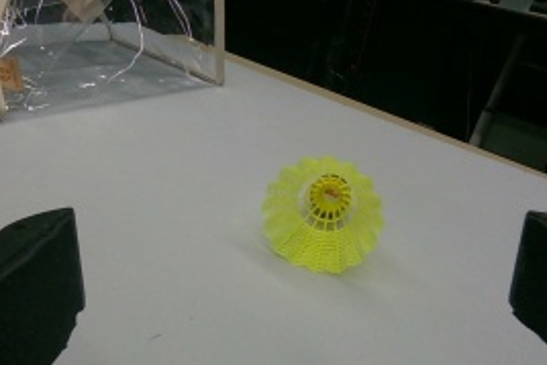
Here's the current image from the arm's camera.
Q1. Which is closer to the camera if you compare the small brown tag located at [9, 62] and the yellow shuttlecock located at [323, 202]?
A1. the yellow shuttlecock

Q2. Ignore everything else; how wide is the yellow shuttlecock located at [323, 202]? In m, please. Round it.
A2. 0.06 metres

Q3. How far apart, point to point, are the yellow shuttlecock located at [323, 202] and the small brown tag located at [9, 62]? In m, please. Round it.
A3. 0.29 metres

